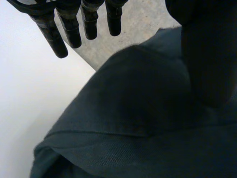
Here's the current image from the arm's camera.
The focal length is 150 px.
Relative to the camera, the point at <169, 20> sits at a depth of 57.3 cm.
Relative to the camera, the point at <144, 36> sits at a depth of 59.1 cm.
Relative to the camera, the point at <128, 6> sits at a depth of 54.6 cm.
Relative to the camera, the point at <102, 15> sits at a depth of 55.3 cm.
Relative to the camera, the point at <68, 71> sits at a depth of 48.2 cm.
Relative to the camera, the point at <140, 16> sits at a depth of 56.1 cm.
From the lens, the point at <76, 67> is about 52.6 cm away.
